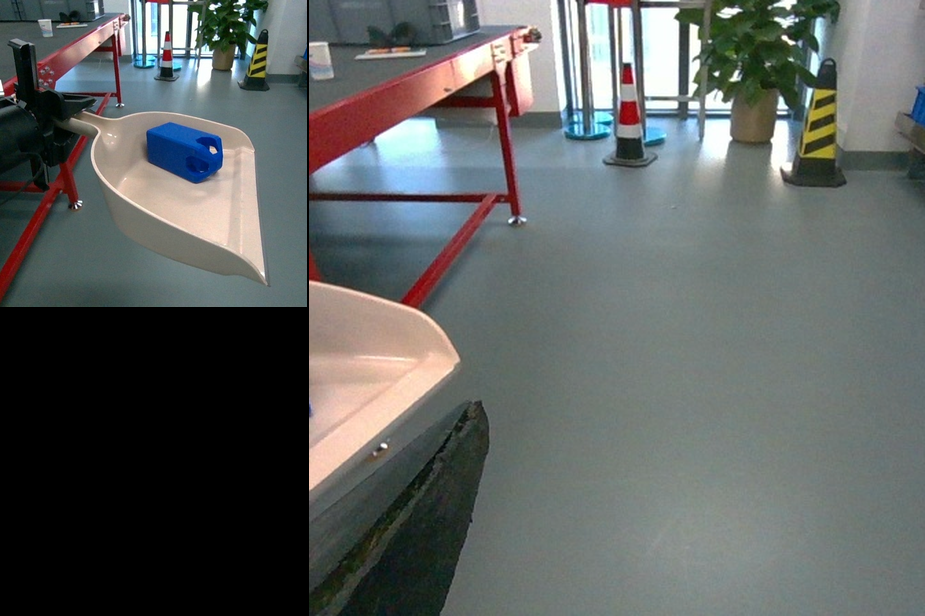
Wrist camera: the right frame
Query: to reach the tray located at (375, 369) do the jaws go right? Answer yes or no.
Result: No.
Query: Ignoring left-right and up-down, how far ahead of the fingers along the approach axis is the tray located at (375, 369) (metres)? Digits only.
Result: 0.169
